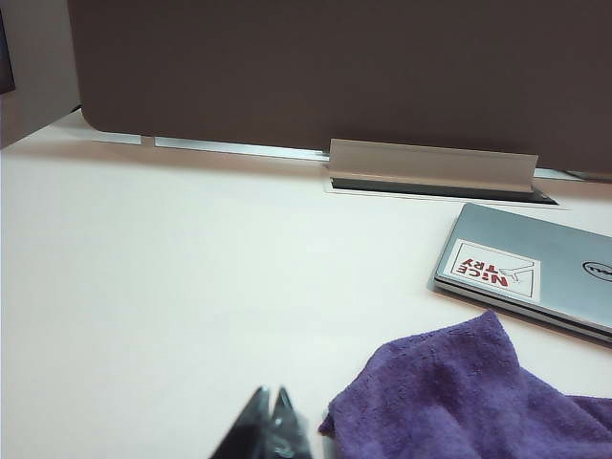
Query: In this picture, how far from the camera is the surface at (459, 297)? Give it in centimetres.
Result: The depth is 43.7 centimetres.
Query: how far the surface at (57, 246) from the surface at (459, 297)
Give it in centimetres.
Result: Somewhere around 41.3 centimetres.
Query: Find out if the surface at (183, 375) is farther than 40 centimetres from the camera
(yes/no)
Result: No.
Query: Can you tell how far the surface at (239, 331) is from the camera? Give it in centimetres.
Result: 35.9 centimetres or so.
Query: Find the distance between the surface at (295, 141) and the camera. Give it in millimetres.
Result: I'd estimate 764 millimetres.
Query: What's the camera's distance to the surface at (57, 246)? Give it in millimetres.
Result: 448 millimetres.
